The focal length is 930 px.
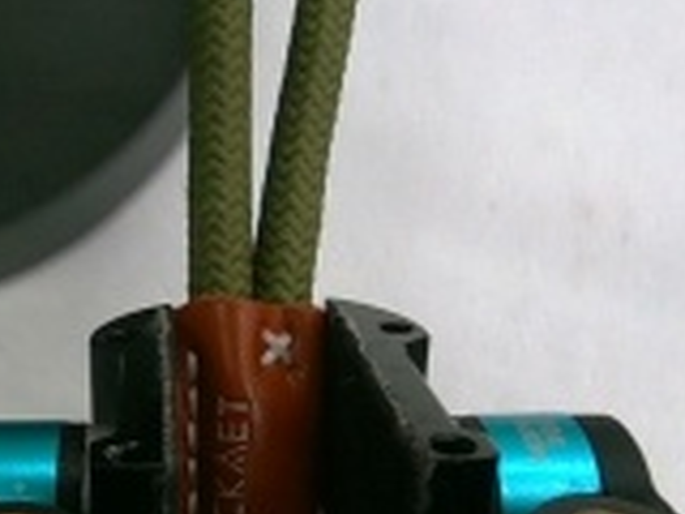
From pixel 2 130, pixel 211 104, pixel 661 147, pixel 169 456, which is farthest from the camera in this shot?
pixel 661 147

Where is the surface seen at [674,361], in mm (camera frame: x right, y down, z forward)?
(60, 20, 188)

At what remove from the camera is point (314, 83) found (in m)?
0.102

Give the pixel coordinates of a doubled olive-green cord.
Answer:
(310,83)

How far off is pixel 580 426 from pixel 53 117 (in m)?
0.117

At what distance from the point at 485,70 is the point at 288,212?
104mm

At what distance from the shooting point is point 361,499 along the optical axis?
8.9cm

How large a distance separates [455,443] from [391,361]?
0.046 feet

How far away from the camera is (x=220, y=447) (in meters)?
0.095

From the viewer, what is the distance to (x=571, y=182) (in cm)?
19.4

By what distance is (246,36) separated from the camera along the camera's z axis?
98mm

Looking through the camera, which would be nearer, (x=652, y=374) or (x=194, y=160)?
(x=194, y=160)

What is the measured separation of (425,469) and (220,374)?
0.092 feet

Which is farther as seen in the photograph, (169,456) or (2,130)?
(2,130)

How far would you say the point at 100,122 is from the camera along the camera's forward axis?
17.0 centimetres

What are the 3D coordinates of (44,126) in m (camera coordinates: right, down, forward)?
(-0.055, -0.024, 0.167)

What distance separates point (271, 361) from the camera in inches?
3.83

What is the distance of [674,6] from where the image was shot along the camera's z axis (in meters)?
0.213
